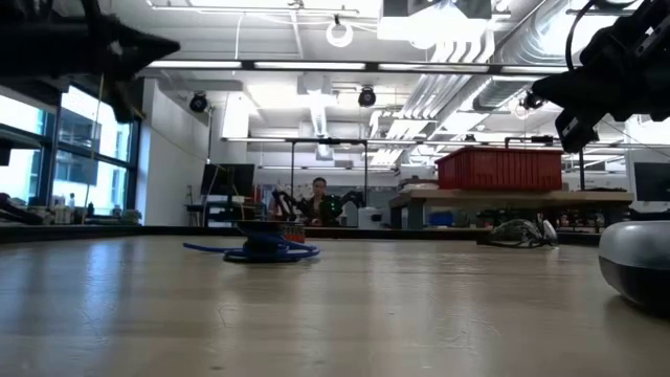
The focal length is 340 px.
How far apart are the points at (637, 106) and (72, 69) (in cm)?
63.0
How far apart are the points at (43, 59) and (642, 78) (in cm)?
62.9
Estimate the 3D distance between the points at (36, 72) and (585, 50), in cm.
65.2
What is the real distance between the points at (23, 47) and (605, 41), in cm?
64.9
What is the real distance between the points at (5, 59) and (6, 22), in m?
0.060
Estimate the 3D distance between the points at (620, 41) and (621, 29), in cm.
1.4
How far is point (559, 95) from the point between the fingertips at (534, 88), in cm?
2.6
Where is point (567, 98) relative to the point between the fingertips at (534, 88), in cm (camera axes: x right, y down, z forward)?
3.4, 1.3, -0.5
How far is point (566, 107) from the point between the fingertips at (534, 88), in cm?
4.2
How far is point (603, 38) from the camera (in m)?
0.397
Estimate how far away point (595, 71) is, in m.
0.369
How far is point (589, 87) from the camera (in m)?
0.357
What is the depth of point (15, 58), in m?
0.366
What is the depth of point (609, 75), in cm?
35.4
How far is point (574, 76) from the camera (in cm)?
37.0
